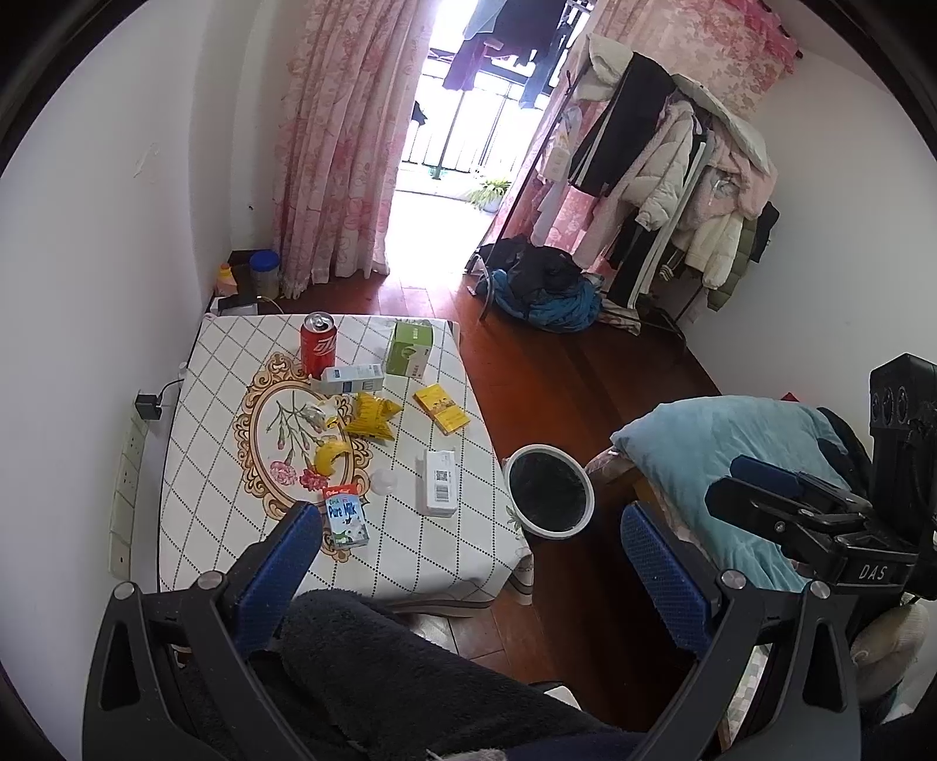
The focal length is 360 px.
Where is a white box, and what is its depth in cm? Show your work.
Location: (440, 482)
Edge pixels: (420, 483), (457, 483)
Apparent size = 457 - 420 = 37 px
Real size: about 5.5 cm
Depth = focal length * real size / apparent size = 360 * 5.5 / 37 = 53.5 cm
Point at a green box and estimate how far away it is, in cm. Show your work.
Location: (409, 350)
Edge pixels: (403, 376), (415, 322)
Apparent size = sqrt((415 - 403)^2 + (376 - 322)^2) = 55 px
Real size: about 10.2 cm
Depth = focal length * real size / apparent size = 360 * 10.2 / 55 = 66.8 cm
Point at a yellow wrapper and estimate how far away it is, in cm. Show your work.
Location: (370, 414)
Edge pixels: (368, 438), (379, 397)
Apparent size = sqrt((379 - 368)^2 + (438 - 397)^2) = 42 px
Real size: about 6.7 cm
Depth = focal length * real size / apparent size = 360 * 6.7 / 42 = 57.4 cm
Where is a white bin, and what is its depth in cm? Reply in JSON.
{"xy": [549, 498], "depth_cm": 94.5}
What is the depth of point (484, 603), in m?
0.525
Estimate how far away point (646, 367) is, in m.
1.807
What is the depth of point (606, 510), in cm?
112.5
